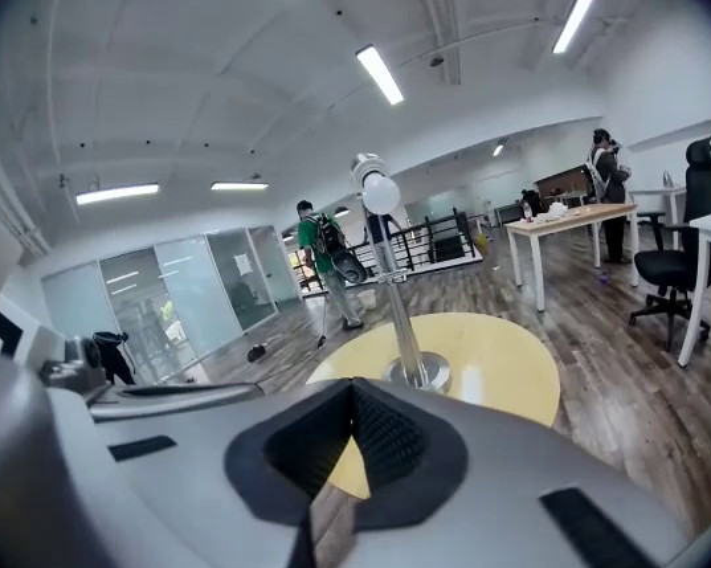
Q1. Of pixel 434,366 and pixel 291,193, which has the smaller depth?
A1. pixel 434,366

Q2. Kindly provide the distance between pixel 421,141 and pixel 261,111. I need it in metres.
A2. 3.01 m

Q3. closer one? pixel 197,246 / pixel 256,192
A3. pixel 197,246

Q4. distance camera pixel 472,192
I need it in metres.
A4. 4.99 m

